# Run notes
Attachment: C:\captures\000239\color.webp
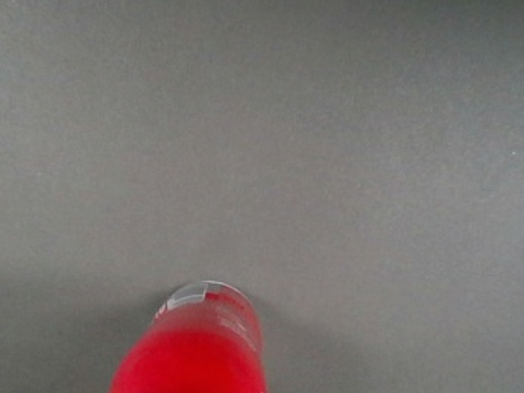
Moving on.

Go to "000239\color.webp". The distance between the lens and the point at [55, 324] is 288 millimeters.
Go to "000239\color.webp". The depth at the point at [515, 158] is 304 millimeters.
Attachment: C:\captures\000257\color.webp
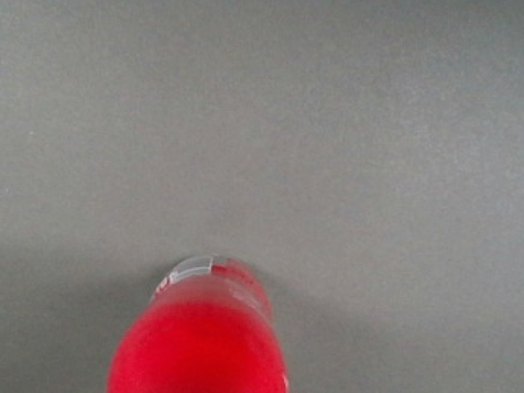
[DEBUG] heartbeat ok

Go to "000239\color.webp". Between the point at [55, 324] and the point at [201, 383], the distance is 153 millimeters.
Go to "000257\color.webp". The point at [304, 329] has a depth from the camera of 275 millimeters.
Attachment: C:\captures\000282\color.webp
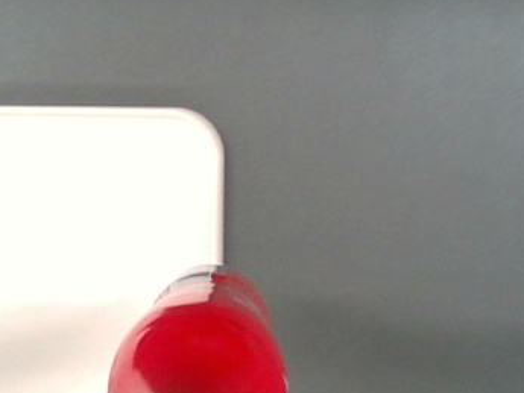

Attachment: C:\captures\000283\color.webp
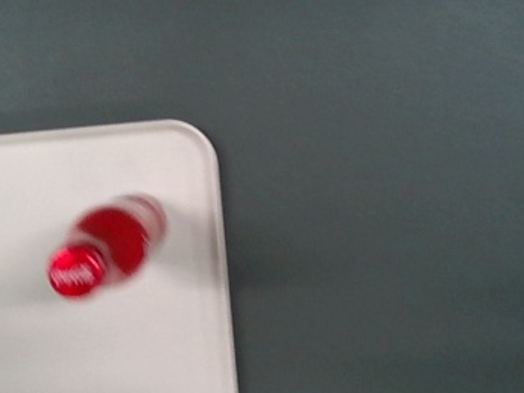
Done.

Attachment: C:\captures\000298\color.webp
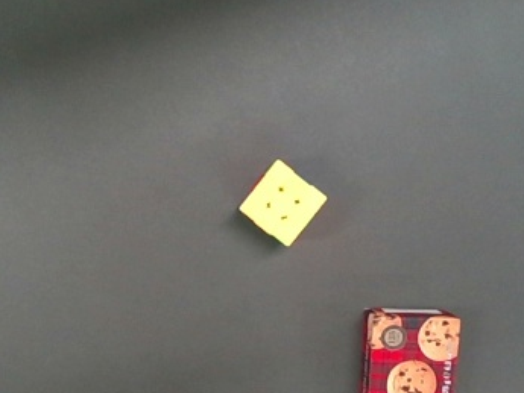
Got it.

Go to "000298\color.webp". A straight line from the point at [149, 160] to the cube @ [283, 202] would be 140 millimeters long.
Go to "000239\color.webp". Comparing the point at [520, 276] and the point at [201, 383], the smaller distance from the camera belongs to the point at [201, 383].
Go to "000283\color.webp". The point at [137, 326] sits 471 millimeters from the camera.
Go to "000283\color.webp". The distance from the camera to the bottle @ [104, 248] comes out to 309 millimeters.
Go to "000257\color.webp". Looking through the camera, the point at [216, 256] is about 264 millimeters away.
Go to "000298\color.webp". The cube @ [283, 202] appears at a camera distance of 522 millimeters.
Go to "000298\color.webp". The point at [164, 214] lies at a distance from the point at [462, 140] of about 299 millimeters.
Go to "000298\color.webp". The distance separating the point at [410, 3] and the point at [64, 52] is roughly 330 millimeters.
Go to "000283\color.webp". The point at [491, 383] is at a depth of 499 millimeters.
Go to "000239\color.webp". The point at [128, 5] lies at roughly 292 millimeters from the camera.
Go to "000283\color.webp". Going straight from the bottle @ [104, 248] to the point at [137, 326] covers 181 millimeters.
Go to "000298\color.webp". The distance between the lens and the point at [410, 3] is 583 millimeters.
